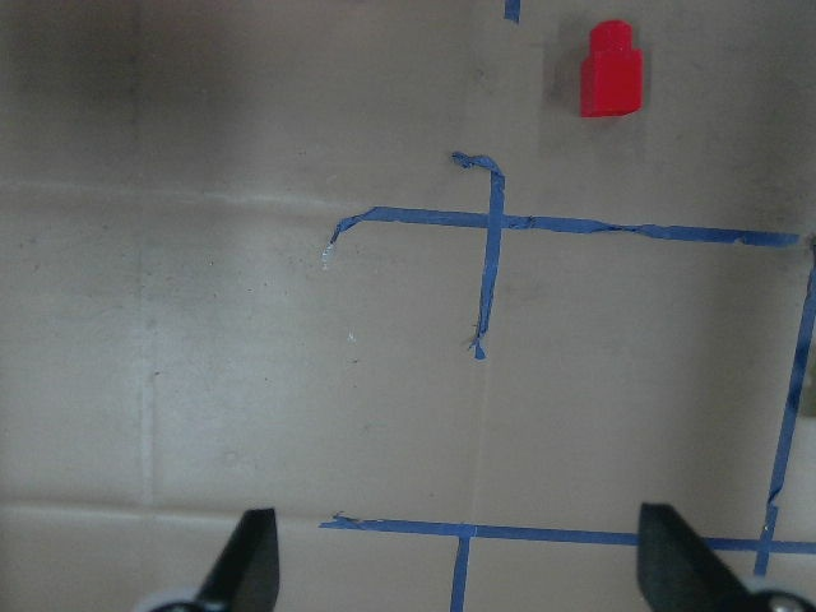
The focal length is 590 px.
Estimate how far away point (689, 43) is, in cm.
40.5
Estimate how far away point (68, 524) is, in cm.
46.8
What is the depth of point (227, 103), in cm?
41.1
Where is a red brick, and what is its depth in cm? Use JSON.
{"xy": [610, 72], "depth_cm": 38.0}
